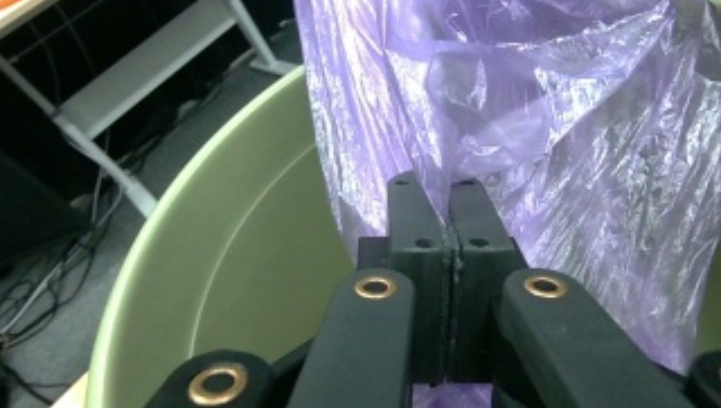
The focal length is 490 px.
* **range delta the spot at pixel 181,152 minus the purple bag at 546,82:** 72.2in
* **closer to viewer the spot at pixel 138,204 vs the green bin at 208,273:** the green bin at 208,273
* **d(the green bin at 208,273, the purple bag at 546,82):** 5.4in
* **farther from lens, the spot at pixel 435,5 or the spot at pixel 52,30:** the spot at pixel 52,30
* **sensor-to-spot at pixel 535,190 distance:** 3.9in
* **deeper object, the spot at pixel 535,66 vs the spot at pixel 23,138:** the spot at pixel 23,138
